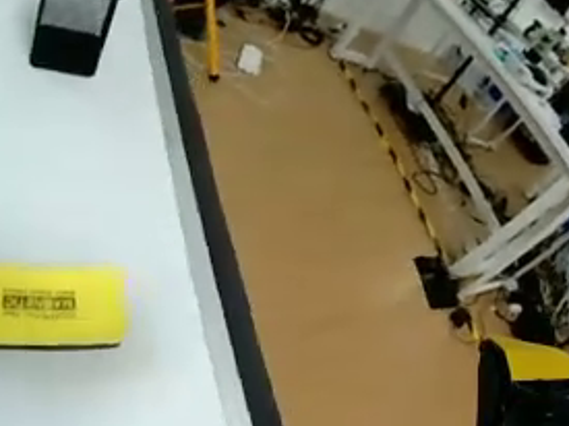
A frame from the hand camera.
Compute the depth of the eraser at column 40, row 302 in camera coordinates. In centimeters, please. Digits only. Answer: 22.6
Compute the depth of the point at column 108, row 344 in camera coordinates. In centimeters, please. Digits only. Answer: 23.9
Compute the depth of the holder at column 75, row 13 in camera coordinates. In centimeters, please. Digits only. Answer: 32.2
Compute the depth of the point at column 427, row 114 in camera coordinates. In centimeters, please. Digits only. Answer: 231.6
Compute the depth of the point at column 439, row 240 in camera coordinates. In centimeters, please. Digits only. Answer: 194.4
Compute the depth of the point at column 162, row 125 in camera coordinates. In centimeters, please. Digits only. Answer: 39.9
